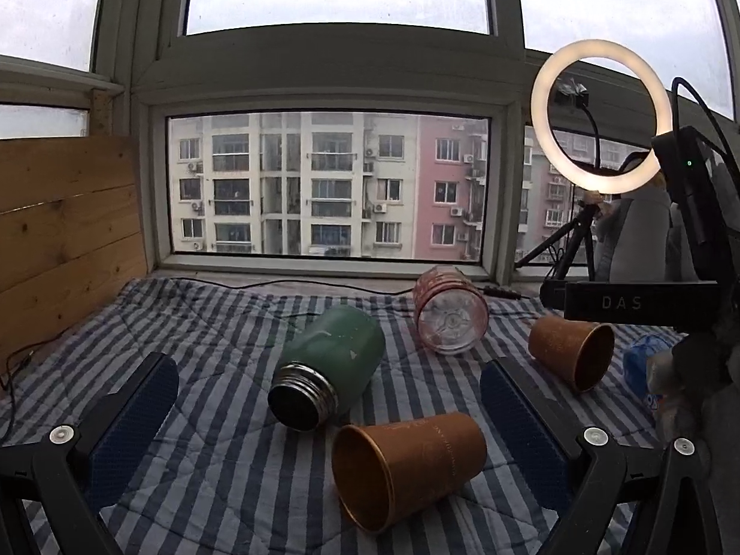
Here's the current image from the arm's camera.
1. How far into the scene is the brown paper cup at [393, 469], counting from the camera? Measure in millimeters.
I'd estimate 164 mm.
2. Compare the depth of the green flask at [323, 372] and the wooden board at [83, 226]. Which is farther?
The wooden board is more distant.
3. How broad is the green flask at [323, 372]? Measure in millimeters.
Close to 72 mm.
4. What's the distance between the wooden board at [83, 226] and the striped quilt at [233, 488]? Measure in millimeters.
approx 455 mm
